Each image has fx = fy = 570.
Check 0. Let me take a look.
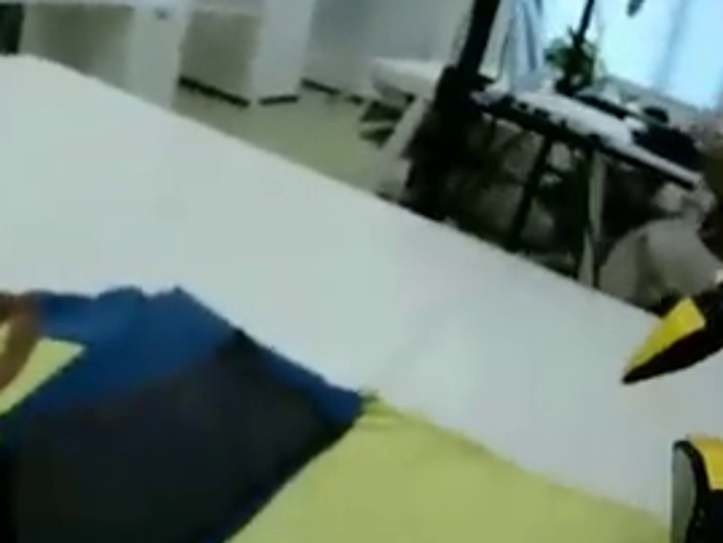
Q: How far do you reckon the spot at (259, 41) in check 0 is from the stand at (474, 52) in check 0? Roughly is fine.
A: Approximately 3356 mm.
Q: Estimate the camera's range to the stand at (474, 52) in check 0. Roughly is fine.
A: Approximately 724 mm.
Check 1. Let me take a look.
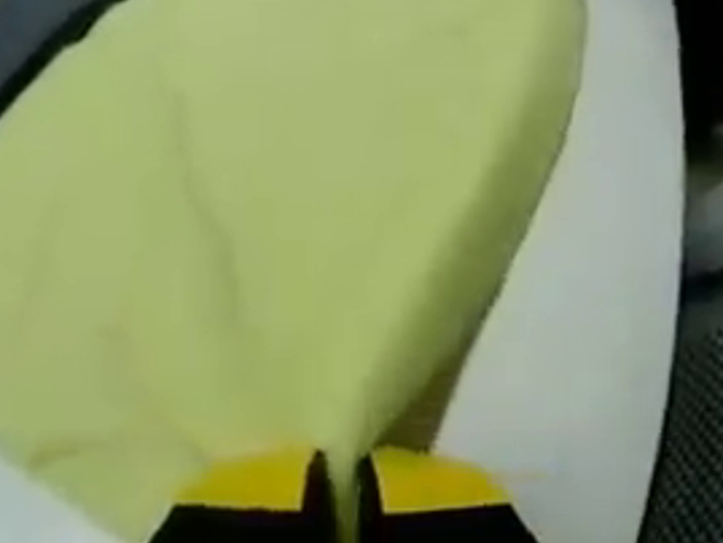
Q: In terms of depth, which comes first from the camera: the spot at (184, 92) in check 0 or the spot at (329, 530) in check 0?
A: The spot at (329, 530) in check 0.
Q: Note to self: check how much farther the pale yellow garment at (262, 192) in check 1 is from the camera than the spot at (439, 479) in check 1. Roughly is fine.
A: Approximately 77 mm.
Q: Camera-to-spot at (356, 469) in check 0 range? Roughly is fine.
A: Approximately 271 mm.
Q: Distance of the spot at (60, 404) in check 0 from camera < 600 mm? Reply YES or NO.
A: YES.
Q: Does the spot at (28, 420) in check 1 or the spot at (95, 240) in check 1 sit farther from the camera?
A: The spot at (95, 240) in check 1.
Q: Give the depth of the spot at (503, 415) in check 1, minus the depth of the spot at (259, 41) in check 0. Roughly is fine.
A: -3561 mm.
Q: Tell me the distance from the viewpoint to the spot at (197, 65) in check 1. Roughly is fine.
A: Approximately 220 mm.
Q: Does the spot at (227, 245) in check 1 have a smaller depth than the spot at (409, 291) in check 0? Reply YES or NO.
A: YES.
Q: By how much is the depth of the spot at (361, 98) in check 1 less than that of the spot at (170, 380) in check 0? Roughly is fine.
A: 87 mm.
